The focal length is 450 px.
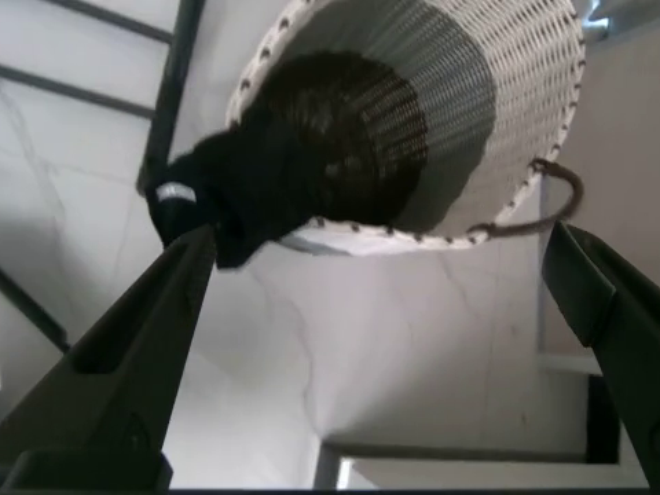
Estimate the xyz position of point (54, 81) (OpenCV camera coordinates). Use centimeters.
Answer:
(-43.3, -26.1, 71.2)

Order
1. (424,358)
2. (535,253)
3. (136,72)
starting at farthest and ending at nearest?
(535,253), (424,358), (136,72)

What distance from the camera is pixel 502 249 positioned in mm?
1070

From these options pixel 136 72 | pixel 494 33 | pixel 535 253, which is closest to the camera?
pixel 494 33

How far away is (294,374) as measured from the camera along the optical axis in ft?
2.740

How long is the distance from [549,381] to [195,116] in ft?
3.358

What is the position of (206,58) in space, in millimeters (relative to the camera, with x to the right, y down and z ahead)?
(-223, -344, 816)

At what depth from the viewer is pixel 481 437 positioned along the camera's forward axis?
1.004 meters

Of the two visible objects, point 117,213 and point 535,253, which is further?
point 535,253

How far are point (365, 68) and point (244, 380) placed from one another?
593 mm

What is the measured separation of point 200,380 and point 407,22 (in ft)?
2.197

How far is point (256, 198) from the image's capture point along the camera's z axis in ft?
1.064

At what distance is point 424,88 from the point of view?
2.610 ft

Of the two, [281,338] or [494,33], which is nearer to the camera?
[494,33]

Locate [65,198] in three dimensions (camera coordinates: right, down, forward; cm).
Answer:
(-41.2, -7.6, 70.8)

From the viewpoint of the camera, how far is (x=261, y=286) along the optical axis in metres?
0.821

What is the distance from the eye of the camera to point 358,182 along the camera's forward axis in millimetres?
889

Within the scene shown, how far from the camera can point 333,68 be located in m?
0.782

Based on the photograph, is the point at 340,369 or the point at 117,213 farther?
the point at 340,369

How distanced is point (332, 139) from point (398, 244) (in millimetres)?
484

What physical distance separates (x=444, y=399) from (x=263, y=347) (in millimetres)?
432

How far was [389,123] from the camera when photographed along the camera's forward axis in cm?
86.8

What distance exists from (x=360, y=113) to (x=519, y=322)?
63.0 centimetres
